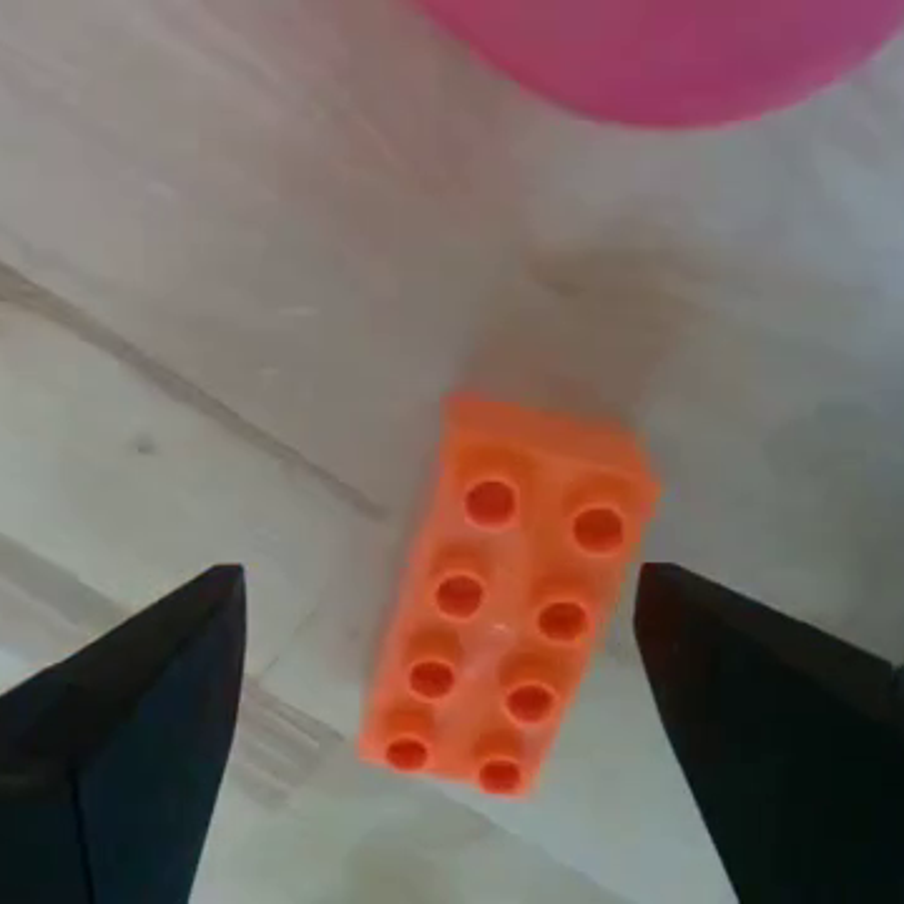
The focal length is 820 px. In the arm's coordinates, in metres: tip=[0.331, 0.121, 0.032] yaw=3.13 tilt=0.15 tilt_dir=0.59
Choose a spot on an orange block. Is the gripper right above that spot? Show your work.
Orange block: at (511, 626)
Where the gripper would land: (445, 540)
Offset right in the picture ≈ 0.011 m
Offset up in the picture ≈ -0.014 m
Picture right, in the arm's axes = (cos(yaw), sin(yaw)) = (cos(3.13), sin(3.13)) = (-1.000, 0.012)
Picture up, in the arm's axes = (-sin(yaw), cos(yaw)) = (-0.012, -1.000)
Move = offset right · picture right + offset up · picture up = 0.011 · (-1.000, 0.012) + (-0.014) · (-0.012, -1.000) = (-0.011, 0.014) m
New position = tip + move = (0.331, 0.121) + (-0.011, 0.014) = (0.320, 0.135) m
Length of the move = √((-0.011)² + 0.014²) = 0.018 m
Lined up (within 0.02 m)? 0.018 < 0.02, so yes
